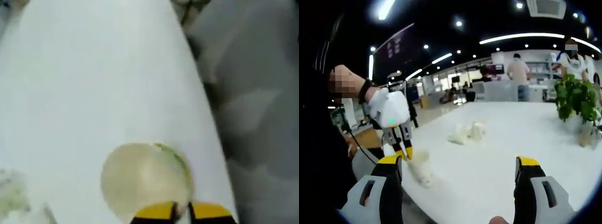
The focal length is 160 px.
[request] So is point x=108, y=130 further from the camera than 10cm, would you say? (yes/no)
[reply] yes
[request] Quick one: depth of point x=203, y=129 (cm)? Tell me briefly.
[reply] Around 22cm.
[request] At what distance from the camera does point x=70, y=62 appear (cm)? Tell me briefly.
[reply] I'd estimate 26cm.
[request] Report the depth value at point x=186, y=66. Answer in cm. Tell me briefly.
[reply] About 23cm from the camera.
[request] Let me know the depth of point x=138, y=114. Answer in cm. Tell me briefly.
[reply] Looks like 23cm.
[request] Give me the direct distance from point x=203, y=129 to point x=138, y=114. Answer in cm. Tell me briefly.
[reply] Close to 10cm.
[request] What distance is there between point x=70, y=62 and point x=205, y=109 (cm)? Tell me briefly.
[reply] Approximately 24cm.
